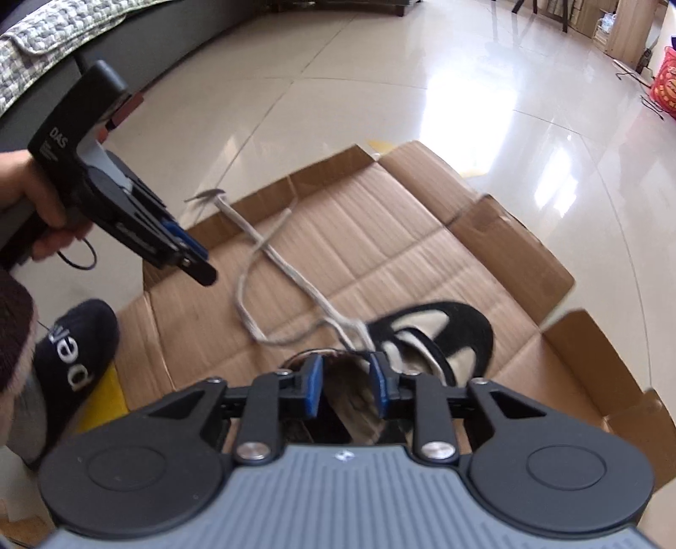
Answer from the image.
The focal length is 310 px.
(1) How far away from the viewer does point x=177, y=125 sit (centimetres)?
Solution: Maybe 47.3 centimetres.
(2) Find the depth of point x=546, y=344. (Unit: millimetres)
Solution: Roughly 264 millimetres from the viewpoint.
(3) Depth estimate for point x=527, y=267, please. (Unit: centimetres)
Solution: Around 28.5 centimetres.
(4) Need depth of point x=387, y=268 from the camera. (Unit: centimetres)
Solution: Close to 31.0 centimetres.
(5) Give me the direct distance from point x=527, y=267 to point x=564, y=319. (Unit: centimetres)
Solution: Close to 7.0 centimetres.
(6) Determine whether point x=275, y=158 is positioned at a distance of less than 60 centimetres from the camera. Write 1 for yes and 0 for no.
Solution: 1
